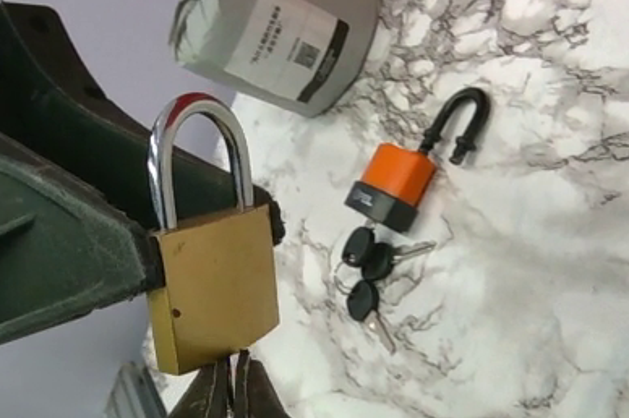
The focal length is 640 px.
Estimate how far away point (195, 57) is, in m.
0.42
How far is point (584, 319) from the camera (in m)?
0.24
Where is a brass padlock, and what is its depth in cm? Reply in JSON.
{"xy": [214, 305], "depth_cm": 14.0}
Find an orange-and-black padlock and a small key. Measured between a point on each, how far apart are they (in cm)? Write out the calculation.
Orange-and-black padlock: pixel (388, 195), depth ≈ 34.0 cm
Small key: pixel (362, 303), depth ≈ 36.3 cm
Gap in the image plane ≈ 5.9 cm
Depth gap = 36.3 - 34.0 = 2.3 cm
Total distance = sqrt(gap in the image plane^2 + depth gap^2) = sqrt(5.9^2 + 2.3^2) = 6.3 cm
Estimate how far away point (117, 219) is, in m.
0.13
